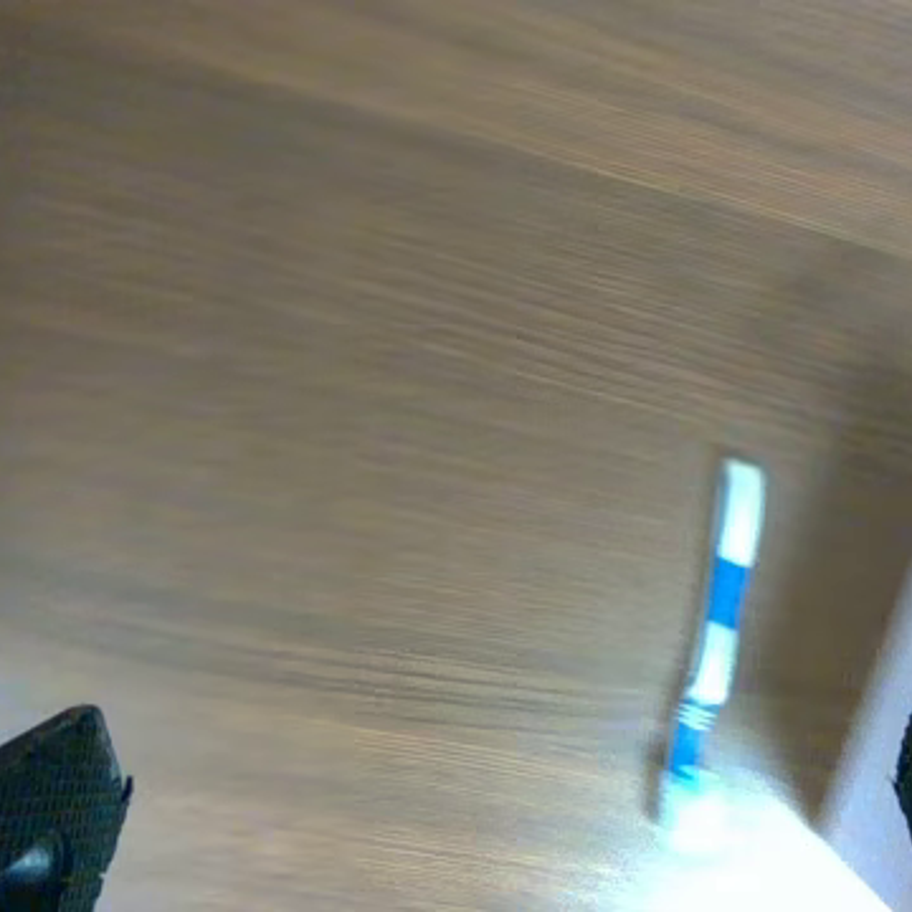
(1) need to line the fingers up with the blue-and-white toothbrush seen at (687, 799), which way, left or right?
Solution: Right
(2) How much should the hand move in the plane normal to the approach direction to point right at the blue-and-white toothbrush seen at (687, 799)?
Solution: 3.3 inches right and 10.1 inches down
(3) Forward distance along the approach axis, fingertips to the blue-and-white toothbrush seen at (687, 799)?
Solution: 8.6 inches
